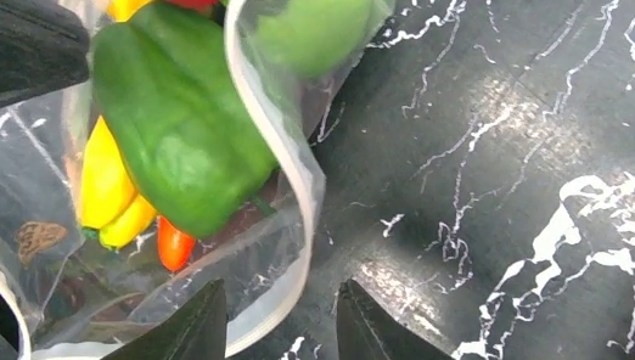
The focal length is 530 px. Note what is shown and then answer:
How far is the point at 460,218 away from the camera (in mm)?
288

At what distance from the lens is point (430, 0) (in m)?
0.292

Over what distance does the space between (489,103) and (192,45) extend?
16.0 centimetres

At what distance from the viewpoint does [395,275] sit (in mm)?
297

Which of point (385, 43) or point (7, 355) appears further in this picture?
point (7, 355)

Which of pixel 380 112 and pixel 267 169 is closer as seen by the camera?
pixel 267 169

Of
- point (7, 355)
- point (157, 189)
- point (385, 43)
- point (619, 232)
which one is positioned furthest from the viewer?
point (7, 355)

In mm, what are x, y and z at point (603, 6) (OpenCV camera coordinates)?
(139, -84, 271)

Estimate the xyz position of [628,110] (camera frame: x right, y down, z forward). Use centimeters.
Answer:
(15.1, -3.3, 26.7)

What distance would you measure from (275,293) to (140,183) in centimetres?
6.7

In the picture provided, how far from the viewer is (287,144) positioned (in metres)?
0.148

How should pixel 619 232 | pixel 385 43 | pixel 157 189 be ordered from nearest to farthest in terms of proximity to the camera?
1. pixel 157 189
2. pixel 619 232
3. pixel 385 43

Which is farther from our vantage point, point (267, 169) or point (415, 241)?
point (415, 241)

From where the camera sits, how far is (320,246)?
0.308 metres

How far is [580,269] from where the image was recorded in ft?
0.895

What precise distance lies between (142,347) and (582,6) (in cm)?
26.8

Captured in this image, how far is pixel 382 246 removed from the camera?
299 millimetres

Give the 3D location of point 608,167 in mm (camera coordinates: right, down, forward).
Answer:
(144, -6, 270)

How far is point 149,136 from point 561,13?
212 millimetres

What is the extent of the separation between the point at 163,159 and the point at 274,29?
6.1cm

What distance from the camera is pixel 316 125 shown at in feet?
1.006

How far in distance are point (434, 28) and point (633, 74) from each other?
0.098m

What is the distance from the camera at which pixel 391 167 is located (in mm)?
298
